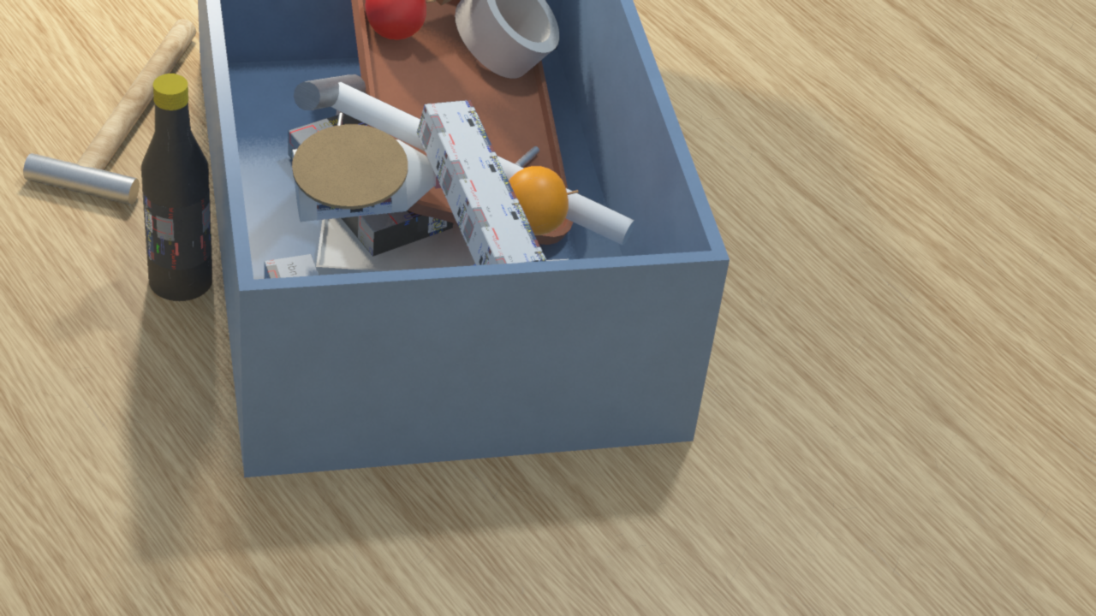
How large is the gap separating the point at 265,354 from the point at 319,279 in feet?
0.279

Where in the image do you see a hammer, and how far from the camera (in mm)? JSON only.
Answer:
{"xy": [113, 132], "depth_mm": 2005}

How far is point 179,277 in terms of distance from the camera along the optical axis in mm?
1851

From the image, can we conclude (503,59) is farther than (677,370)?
Yes

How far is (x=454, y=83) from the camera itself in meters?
2.025

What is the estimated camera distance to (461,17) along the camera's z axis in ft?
6.727

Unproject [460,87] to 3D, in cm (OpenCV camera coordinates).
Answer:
(-8.9, -22.3, 202.6)

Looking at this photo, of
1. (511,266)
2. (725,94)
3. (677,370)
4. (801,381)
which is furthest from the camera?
(725,94)

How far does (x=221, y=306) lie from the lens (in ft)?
6.140

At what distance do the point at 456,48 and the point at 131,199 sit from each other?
0.368 metres

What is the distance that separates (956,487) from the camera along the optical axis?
1786 millimetres

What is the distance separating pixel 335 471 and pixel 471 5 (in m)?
0.555

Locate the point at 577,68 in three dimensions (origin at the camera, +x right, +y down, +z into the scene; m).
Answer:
(0.031, -0.253, 2.111)

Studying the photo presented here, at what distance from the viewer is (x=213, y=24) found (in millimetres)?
1822

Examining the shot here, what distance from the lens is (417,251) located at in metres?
1.943

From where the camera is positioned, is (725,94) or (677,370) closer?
(677,370)

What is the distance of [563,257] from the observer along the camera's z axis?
1959 millimetres

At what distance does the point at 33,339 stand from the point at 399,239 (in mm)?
357

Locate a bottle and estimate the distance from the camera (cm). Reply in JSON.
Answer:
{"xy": [176, 198], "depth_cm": 178.6}
